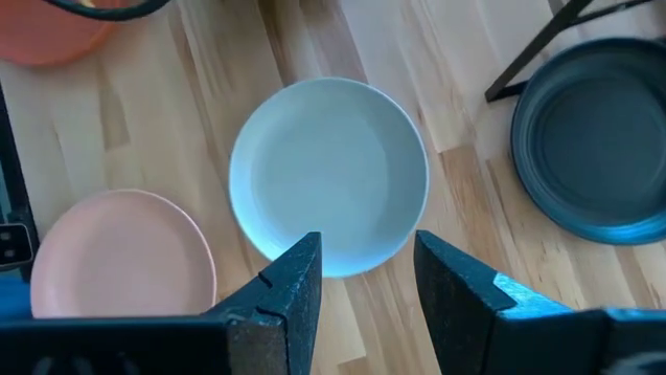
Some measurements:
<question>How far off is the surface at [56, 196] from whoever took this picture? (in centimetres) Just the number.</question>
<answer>38.4</answer>
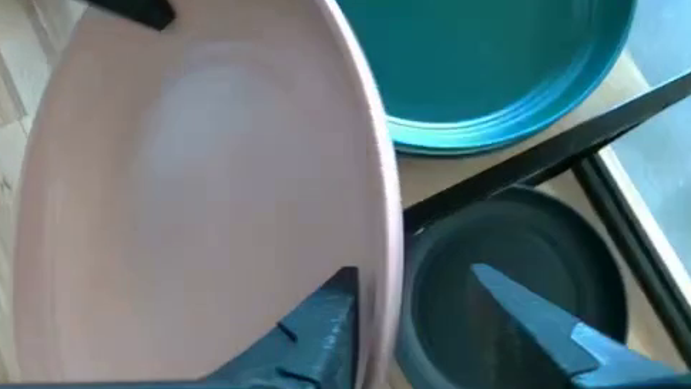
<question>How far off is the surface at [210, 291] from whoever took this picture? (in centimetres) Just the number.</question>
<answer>15.6</answer>
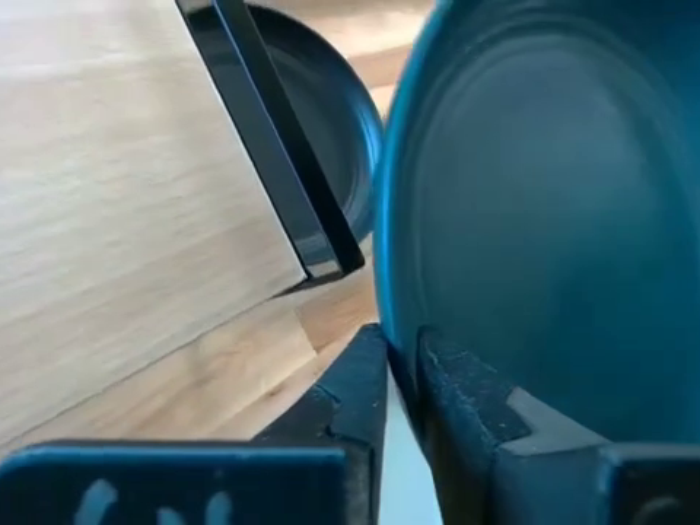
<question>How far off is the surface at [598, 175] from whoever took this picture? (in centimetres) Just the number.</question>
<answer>16.2</answer>
